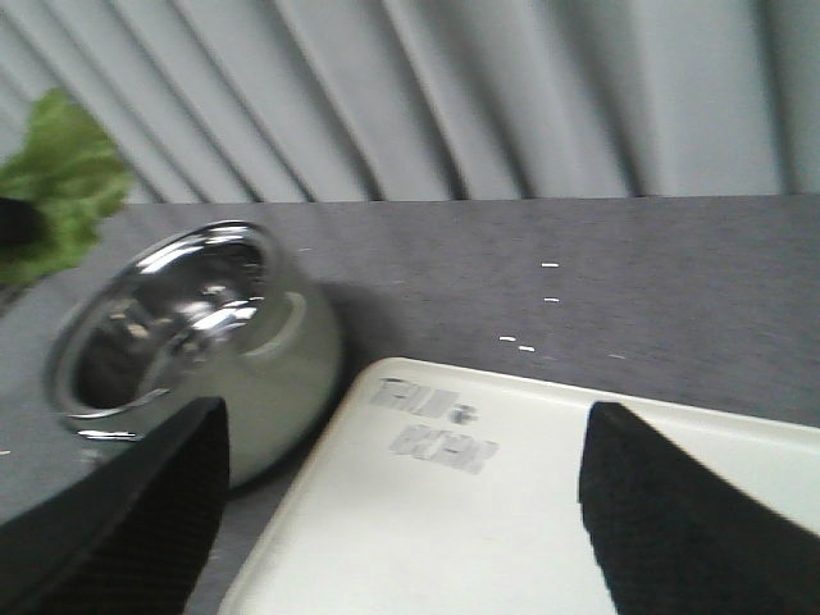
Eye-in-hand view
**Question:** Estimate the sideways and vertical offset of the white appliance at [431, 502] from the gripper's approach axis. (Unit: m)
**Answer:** 0.018 meters to the right and 0.240 meters down

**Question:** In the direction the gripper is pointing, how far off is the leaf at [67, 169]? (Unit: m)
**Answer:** 0.277 meters

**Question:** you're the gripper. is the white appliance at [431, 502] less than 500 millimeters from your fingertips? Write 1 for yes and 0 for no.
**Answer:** 1

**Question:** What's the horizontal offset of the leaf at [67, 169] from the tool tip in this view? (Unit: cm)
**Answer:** 19.8 centimeters to the left

